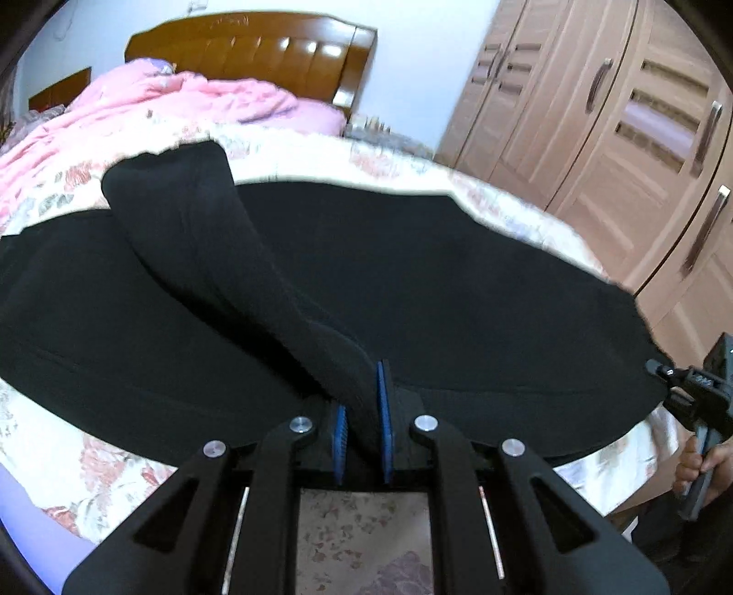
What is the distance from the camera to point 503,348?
0.19 metres

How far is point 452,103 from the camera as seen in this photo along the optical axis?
1412 mm

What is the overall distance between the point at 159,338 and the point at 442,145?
185.8 cm

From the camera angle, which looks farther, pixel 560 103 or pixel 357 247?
pixel 560 103

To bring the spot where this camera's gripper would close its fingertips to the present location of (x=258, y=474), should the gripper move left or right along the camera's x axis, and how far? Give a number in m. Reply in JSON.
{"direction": "left", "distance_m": 0.025}

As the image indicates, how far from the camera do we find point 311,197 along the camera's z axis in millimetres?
237

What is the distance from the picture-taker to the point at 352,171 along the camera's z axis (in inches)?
14.13

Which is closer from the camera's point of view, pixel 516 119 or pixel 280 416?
pixel 280 416

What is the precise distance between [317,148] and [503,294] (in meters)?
0.35

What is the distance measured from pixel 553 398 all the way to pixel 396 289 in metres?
0.15

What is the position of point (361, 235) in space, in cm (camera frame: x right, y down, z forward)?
(-0.4, -5.4, 22.5)

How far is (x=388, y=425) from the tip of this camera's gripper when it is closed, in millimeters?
54

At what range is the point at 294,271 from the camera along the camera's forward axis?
18.6 cm

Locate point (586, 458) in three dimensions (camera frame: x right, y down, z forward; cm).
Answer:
(18.4, 13.1, 15.4)

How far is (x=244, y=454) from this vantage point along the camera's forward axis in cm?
6.6

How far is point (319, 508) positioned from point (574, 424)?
0.18 m

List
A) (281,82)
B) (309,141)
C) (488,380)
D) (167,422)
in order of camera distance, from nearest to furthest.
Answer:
(167,422)
(488,380)
(309,141)
(281,82)

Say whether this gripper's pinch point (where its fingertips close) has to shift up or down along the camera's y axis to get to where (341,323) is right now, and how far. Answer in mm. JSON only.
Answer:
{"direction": "up", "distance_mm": 22}

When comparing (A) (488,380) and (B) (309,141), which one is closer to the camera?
(A) (488,380)

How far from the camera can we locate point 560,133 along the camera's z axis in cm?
60.7

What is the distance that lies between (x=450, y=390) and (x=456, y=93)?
1.89m

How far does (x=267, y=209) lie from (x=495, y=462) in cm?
22.1

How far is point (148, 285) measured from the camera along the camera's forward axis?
13.9 cm

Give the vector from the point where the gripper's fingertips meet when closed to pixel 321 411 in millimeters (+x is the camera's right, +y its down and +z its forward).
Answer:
(-14, -1, -47)

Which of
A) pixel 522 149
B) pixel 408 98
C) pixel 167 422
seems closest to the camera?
pixel 167 422

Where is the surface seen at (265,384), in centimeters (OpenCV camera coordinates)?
(-5.0, 4.1, 13.0)

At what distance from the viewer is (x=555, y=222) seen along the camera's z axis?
1.801ft
